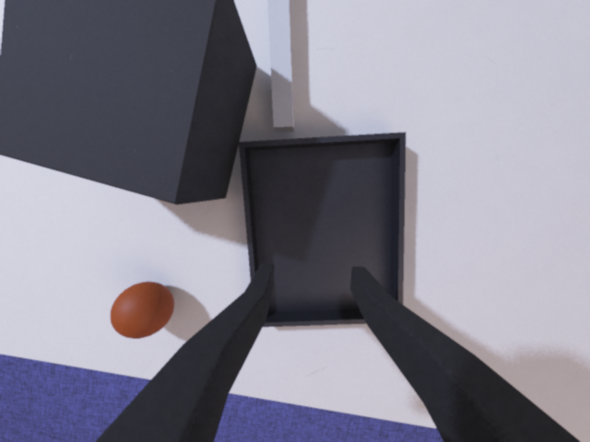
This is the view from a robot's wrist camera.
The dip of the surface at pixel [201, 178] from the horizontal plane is 90 deg.
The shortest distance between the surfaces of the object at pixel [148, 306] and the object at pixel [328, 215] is 61mm.
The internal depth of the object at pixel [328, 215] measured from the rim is 14mm.
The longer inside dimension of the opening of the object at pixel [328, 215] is 128mm.
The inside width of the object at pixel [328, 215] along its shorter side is 104mm.
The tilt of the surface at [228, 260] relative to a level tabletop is 0 deg.
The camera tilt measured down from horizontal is 82 deg.
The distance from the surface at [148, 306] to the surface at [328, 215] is 142mm.
